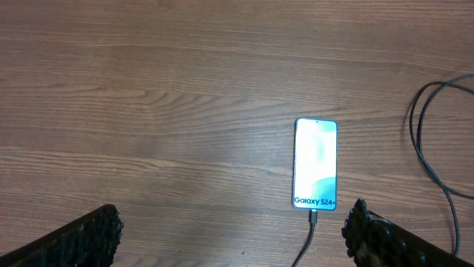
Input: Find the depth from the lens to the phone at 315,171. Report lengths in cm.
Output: 42.0
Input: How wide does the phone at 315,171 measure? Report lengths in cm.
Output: 7.5
